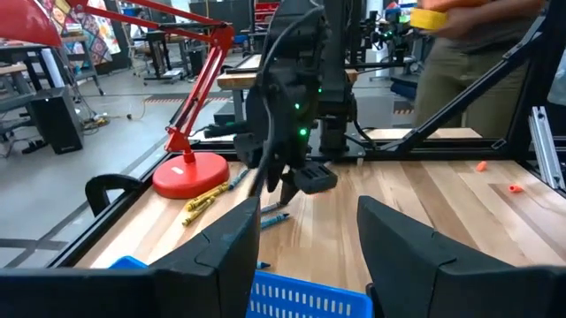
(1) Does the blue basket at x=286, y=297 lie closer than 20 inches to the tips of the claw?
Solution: Yes.
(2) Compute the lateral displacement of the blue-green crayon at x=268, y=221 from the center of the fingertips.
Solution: 3.7 centimeters left.
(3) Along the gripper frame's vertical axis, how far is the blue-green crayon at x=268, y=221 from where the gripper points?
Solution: 18.4 centimeters down.
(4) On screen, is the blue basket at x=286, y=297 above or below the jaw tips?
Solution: Below.
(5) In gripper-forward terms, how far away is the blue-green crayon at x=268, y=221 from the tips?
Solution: Approx. 29.0 centimeters.
